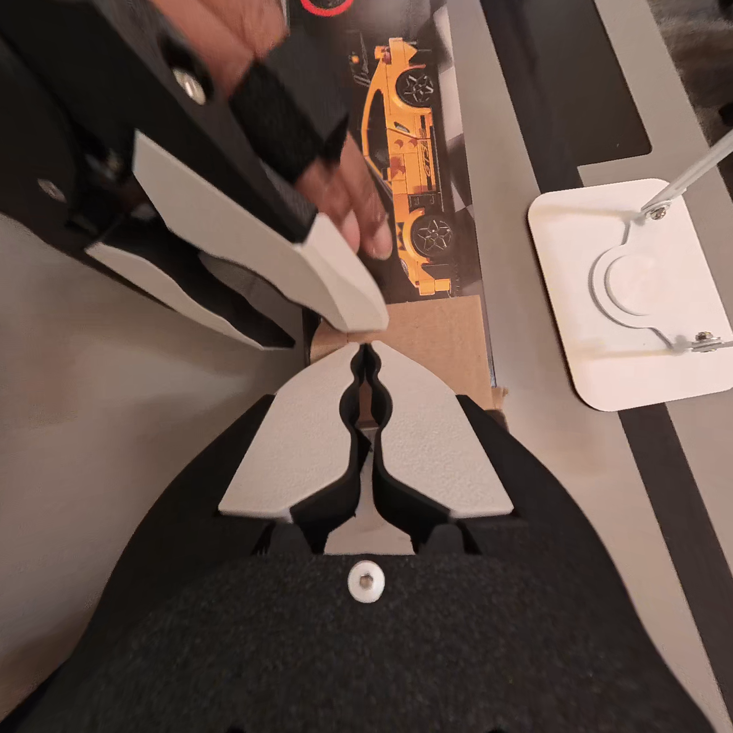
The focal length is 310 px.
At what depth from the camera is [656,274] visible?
0.979 ft

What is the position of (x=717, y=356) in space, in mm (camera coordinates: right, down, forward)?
(335, -9, 293)

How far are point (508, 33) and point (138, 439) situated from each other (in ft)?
1.905

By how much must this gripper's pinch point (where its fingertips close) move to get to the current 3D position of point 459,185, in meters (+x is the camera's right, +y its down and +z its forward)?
(0.046, -0.082, 0.010)

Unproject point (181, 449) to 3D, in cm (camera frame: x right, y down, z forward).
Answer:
(-16.3, 7.3, 27.1)

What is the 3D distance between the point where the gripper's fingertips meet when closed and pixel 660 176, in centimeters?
41.2

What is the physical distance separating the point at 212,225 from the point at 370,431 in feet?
0.350

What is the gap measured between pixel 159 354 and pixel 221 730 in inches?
12.10

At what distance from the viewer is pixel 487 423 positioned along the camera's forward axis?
3.37 inches

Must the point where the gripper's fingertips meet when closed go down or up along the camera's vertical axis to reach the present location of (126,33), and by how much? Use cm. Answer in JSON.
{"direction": "up", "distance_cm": 4.7}

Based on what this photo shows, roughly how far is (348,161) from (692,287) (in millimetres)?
385

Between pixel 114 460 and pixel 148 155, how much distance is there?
0.959ft

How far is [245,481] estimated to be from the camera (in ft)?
0.229

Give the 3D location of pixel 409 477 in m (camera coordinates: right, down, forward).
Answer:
(0.010, 0.025, 0.071)

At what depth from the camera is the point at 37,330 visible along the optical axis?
0.284 m

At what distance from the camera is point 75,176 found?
0.078 metres

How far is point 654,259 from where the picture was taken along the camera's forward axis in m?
0.303

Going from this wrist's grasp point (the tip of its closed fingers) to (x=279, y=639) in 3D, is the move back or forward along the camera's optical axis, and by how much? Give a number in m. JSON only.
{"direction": "back", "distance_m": 0.101}

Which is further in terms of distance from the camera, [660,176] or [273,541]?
[660,176]

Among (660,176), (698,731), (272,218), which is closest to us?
(698,731)

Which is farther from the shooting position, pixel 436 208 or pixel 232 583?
pixel 436 208

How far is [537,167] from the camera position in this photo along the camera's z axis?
32.6cm

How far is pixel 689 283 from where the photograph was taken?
0.303 m

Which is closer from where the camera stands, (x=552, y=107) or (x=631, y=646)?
(x=631, y=646)

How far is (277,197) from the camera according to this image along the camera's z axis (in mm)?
75

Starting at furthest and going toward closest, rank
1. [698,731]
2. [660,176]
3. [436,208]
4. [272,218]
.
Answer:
[660,176] > [436,208] > [272,218] > [698,731]

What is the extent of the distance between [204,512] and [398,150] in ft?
0.575
